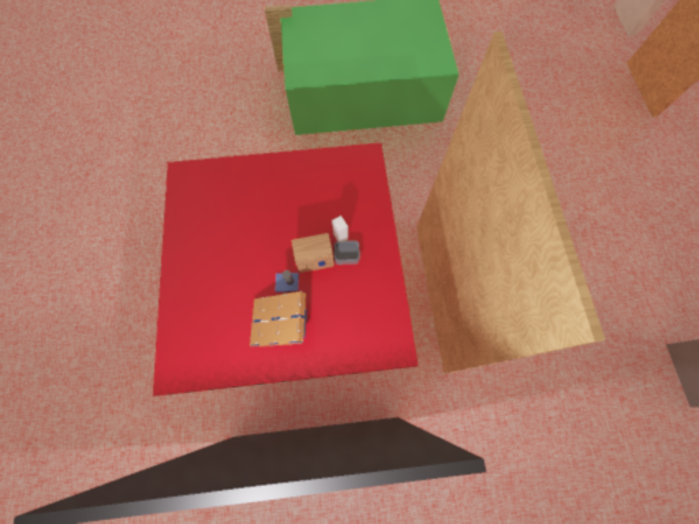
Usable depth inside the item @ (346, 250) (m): 0.028
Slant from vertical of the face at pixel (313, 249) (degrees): 90
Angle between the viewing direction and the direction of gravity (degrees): 20
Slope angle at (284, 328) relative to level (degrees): 32
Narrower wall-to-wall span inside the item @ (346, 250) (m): 0.055
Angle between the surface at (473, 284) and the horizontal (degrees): 90
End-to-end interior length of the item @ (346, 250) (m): 0.067
